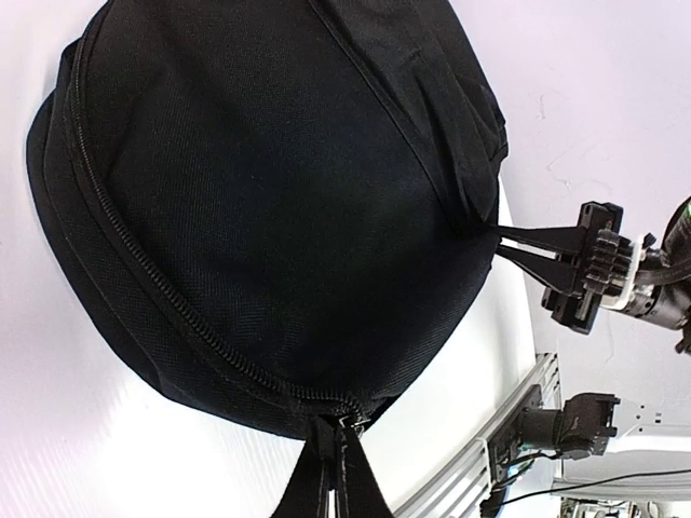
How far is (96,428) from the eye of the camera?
6.43 inches

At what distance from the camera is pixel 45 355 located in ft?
0.504

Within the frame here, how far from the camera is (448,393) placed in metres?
0.385

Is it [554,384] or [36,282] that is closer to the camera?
[36,282]

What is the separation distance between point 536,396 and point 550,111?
0.488m

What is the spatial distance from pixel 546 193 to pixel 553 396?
0.382m

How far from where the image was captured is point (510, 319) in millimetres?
525

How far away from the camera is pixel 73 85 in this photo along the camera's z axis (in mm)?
119

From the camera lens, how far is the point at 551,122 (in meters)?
0.541

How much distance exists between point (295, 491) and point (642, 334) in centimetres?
67.4

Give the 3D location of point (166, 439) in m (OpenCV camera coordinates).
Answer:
(-0.104, 0.115, 0.190)

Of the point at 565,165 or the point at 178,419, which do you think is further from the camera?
the point at 565,165

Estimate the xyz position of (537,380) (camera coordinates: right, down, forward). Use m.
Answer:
(0.346, 0.221, 0.543)

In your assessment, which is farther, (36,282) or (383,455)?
(383,455)

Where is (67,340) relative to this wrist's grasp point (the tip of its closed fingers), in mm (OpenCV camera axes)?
(-151, -2, 71)

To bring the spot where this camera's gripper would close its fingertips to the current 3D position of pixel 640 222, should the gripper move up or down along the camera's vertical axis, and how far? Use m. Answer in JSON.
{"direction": "up", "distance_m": 0.100}

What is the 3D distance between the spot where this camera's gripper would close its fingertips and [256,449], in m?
0.168

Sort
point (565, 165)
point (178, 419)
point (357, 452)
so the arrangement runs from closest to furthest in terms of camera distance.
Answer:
point (357, 452), point (178, 419), point (565, 165)

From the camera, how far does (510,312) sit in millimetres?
531

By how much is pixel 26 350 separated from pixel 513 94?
0.746 meters

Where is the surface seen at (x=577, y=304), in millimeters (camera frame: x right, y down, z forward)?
(189, 41, 245)

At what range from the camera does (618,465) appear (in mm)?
490

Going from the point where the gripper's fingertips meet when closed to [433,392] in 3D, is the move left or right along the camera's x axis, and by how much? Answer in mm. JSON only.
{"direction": "right", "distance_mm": 104}

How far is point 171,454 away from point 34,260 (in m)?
0.142

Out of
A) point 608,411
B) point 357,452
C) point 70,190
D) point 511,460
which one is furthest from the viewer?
point 511,460

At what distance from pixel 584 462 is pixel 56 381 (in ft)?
2.776

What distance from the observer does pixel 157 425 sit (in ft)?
0.618
